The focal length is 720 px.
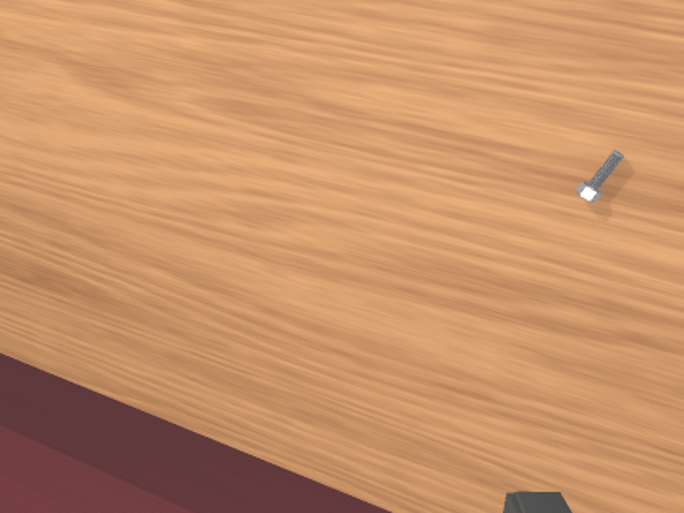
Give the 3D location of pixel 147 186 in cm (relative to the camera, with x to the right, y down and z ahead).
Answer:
(-12.7, -4.5, 46.4)

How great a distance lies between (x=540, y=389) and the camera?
411mm

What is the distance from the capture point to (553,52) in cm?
35.4

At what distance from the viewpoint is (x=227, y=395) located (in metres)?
0.50

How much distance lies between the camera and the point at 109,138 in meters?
0.46

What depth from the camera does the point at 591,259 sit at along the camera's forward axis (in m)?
0.38

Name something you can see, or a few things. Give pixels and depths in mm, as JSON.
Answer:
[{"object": "bolt", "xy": [599, 178], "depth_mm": 358}]

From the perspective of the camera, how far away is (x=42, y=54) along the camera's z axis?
0.46m

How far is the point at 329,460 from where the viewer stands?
482 millimetres

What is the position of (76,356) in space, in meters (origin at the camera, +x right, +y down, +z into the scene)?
(-0.205, 0.078, 0.540)

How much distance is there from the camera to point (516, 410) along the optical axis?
1.379ft
